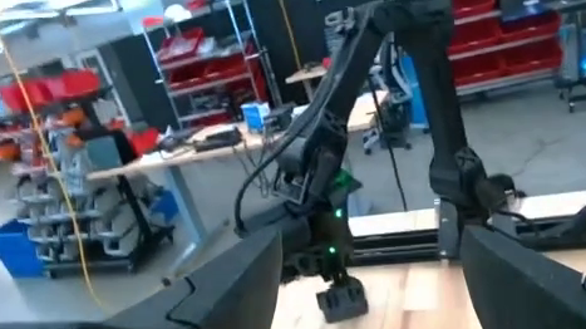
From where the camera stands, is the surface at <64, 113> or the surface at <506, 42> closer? the surface at <64, 113>
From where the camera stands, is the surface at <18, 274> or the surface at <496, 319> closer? the surface at <496, 319>
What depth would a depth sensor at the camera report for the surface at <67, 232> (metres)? 3.12 meters
